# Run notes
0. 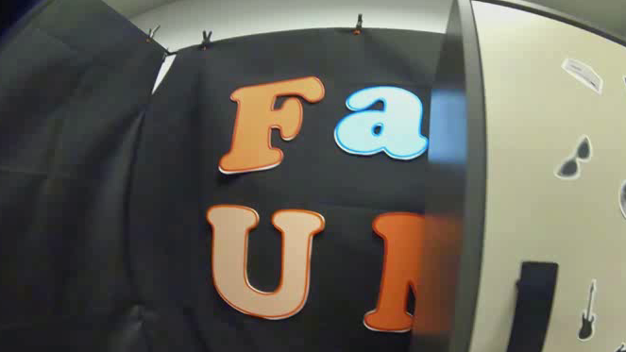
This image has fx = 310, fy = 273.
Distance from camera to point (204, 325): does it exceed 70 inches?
Nope
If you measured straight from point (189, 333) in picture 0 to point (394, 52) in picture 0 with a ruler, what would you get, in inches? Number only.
43.6
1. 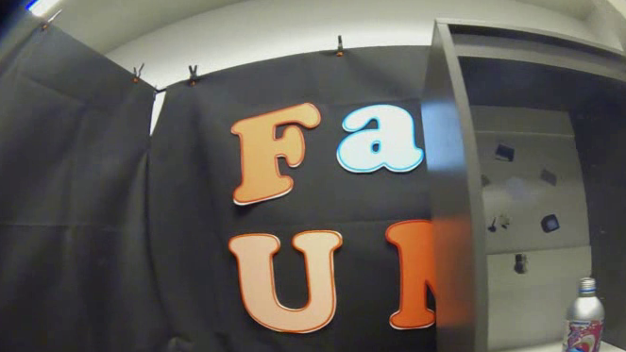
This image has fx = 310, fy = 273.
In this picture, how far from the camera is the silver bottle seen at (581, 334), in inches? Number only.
9.7
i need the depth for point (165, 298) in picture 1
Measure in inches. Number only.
30.4
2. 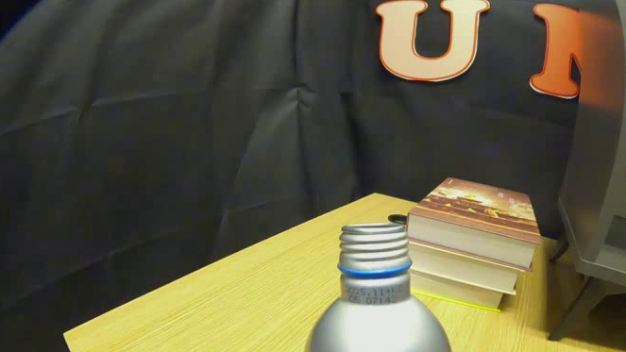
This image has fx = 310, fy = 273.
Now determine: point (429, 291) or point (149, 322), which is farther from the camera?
point (429, 291)
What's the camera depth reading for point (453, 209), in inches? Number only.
14.7
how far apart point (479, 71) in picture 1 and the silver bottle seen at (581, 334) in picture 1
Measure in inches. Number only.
20.5
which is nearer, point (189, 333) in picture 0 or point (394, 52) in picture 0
point (189, 333) in picture 0
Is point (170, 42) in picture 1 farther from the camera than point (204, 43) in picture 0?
Yep
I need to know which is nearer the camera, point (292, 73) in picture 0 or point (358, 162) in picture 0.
point (358, 162) in picture 0
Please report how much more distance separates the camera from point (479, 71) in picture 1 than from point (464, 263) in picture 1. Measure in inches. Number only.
4.8
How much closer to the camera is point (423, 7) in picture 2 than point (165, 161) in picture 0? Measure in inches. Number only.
7.2
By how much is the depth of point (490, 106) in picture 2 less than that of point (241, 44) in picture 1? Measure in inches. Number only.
34.9
